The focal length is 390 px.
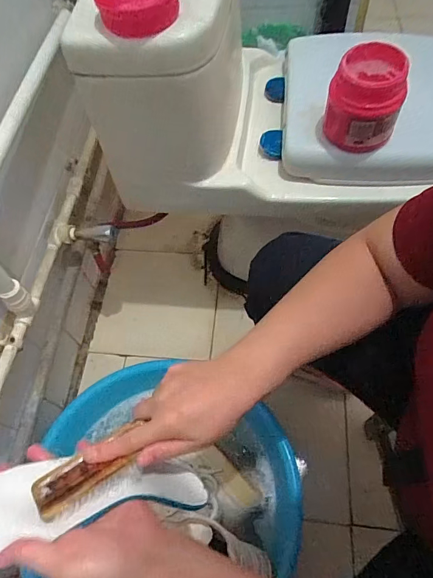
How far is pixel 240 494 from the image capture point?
0.693 metres

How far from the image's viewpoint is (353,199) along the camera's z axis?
0.627 metres

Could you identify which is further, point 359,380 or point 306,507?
point 306,507

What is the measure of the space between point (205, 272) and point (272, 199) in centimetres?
43.8

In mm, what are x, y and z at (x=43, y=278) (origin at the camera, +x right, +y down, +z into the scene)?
(-309, -18, 703)

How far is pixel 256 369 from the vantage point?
1.229 feet

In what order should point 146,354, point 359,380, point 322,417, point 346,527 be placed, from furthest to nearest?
point 146,354 > point 322,417 > point 346,527 > point 359,380

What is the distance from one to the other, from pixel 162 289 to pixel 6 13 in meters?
0.656

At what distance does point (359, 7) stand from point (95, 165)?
0.831 m

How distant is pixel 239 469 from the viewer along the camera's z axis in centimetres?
70.7

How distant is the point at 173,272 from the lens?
3.449 feet

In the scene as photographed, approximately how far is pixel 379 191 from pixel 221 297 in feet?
1.609

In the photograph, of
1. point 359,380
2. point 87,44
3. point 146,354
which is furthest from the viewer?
point 146,354

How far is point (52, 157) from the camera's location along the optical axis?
84.3cm

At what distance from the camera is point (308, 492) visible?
77.6 centimetres

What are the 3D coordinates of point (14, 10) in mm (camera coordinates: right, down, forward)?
(-392, -541, 765)

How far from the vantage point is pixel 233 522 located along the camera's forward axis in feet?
2.224

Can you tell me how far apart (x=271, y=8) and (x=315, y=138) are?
756 mm

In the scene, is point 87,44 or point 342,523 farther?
point 342,523

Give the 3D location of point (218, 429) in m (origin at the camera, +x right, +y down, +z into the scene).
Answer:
(0.002, 0.128, 0.357)

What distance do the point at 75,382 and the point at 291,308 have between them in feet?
2.238

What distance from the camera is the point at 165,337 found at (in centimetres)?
96.9

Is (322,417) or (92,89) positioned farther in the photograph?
(322,417)
